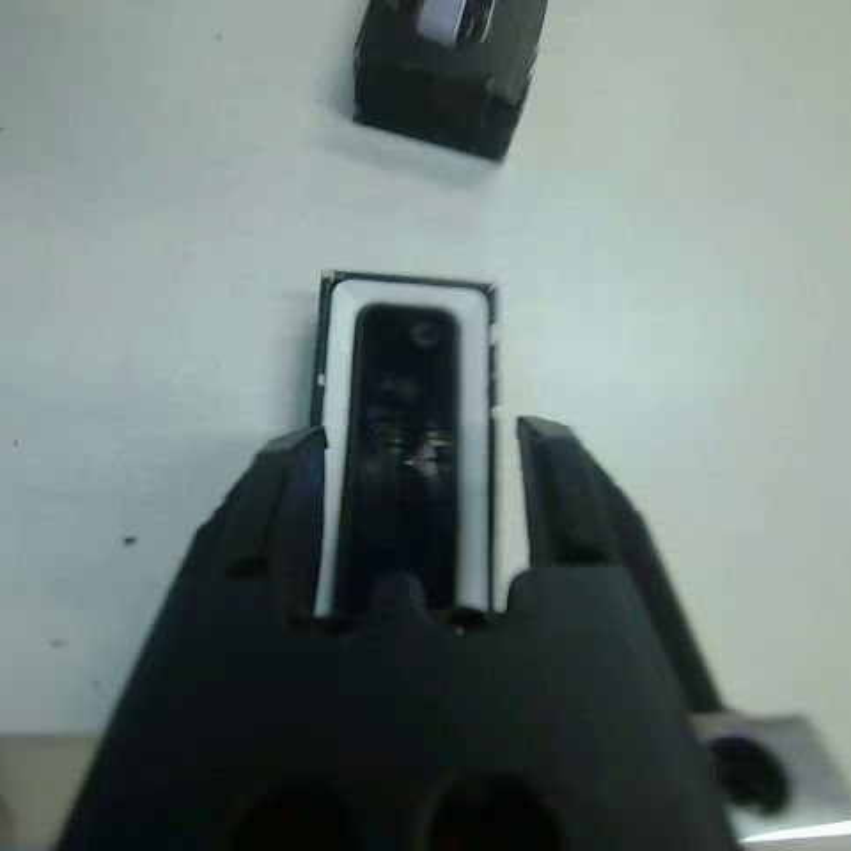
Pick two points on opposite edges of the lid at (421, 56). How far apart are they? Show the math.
Real size ≈ 5.3 cm
Opposite edges: (357, 40), (529, 83)
Size in the image = √((529 - 357)² + (83 - 40)²) = 177 px
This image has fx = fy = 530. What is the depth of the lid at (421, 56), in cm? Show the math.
Distance = focal length × real size / size in the image = 530 × 5.3 / 177 = 15.9 cm
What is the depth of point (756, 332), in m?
0.181
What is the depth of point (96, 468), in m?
0.145
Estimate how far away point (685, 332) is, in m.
0.177
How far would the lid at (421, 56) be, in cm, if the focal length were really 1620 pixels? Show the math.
Distance = focal length × real size / size in the image = 1620 × 5.3 / 177 = 48.5 cm
